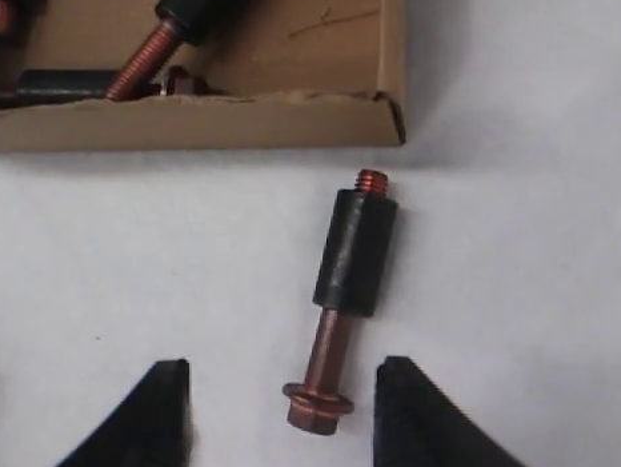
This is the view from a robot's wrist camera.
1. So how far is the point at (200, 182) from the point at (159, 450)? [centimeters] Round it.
approximately 12 cm
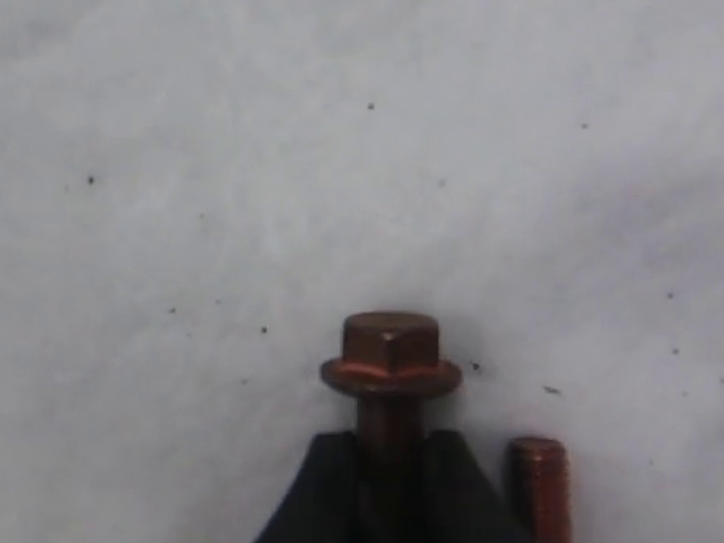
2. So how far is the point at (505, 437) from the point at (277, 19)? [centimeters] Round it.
approximately 8 cm
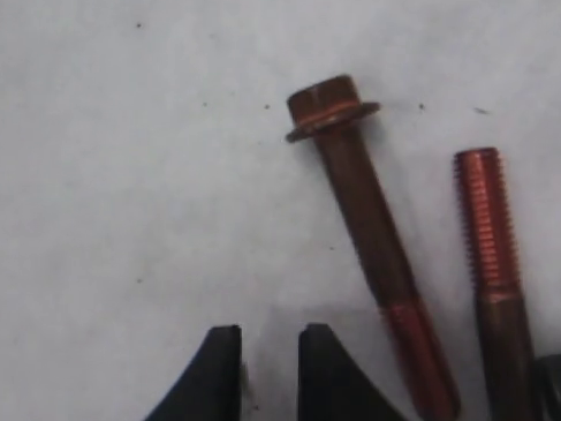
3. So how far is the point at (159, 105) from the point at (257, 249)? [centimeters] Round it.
approximately 4 cm
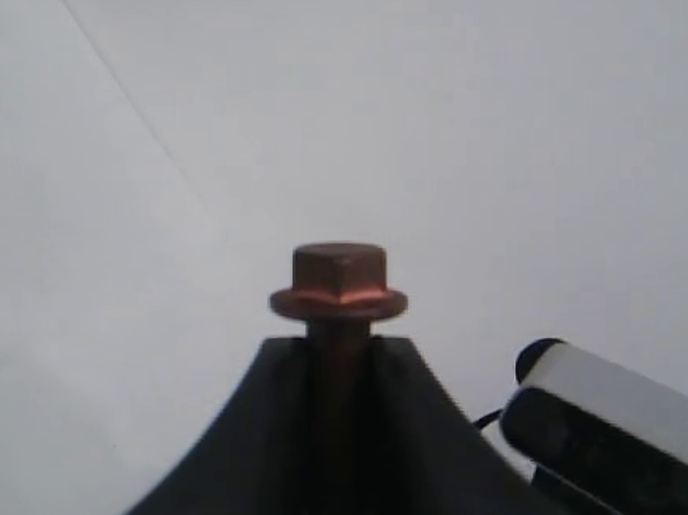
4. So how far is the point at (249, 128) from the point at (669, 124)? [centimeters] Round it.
approximately 34 cm
